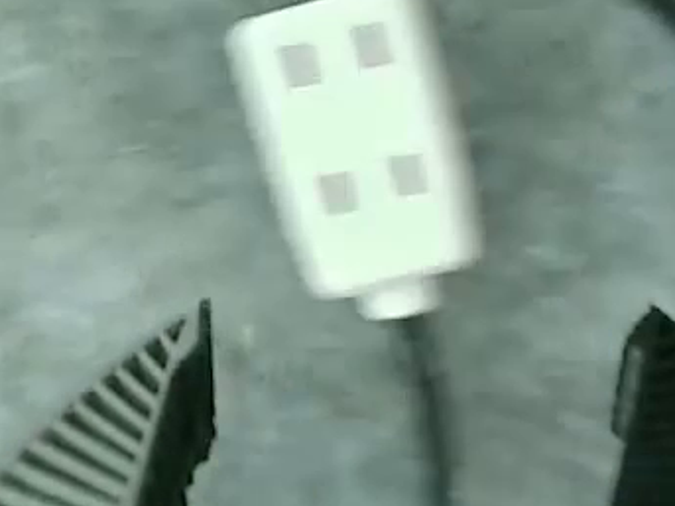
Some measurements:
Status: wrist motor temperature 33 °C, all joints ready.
Operator: Camera-to-white outlet socket at (353, 142) range, in cm? A rough figure will do.
Robot: 11 cm.
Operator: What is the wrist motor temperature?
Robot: 33 °C
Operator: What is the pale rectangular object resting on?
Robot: It is resting on a mottled grey surface.
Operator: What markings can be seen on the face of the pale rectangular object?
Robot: It has four small greyish squares arranged in two rows of two.
Operator: Give the 3D distance separating pixel (618, 126) and the white outlet socket at (353, 142). (in cm) A rough figure will do.
Robot: 5 cm.
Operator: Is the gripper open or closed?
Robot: It is open.
